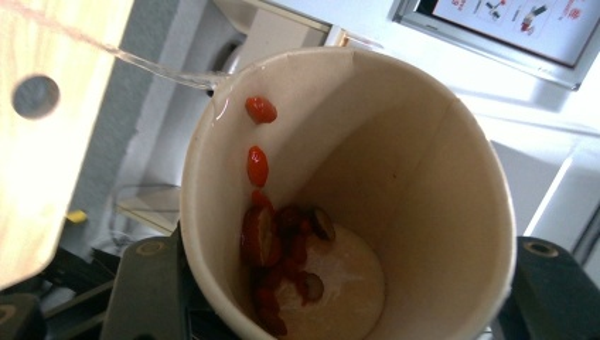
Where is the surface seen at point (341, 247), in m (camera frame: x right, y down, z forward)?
(0.020, 0.037, 0.146)

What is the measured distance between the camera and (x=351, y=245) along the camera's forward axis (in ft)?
0.490

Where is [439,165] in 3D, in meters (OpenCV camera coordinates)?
(0.042, -0.001, 0.091)

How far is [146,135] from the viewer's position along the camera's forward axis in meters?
1.532

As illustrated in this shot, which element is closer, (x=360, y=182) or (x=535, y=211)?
(x=360, y=182)

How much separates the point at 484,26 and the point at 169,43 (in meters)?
1.358

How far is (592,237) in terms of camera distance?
4.765 ft

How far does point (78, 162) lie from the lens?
1.363 ft

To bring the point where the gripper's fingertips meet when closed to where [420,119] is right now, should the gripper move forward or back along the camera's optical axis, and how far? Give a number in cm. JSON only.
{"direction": "back", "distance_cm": 1.9}

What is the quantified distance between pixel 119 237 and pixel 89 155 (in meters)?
0.605

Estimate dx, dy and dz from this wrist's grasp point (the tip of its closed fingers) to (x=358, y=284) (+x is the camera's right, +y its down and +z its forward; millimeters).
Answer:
(17, 43, 20)

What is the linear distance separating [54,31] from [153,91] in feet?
4.073

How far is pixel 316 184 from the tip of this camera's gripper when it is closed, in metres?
0.034

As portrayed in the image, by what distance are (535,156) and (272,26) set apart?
1371mm

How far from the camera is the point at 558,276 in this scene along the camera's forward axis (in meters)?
0.060

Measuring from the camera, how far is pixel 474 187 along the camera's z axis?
0.078 m

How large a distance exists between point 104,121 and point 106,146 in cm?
12.7

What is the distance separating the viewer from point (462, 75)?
135.7cm

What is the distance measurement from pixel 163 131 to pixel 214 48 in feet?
1.850

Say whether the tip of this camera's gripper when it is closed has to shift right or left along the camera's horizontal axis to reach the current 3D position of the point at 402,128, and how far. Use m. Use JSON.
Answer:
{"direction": "right", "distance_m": 0.025}

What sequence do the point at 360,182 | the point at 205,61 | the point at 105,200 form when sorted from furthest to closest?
the point at 205,61 → the point at 105,200 → the point at 360,182

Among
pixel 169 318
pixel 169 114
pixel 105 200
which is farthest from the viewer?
pixel 169 114

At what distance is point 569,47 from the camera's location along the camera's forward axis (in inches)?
47.50

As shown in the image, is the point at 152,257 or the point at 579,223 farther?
the point at 579,223

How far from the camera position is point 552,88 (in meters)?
1.321

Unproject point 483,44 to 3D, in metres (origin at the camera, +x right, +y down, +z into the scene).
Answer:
(0.760, -0.516, 1.261)

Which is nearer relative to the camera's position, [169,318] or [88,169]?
[169,318]
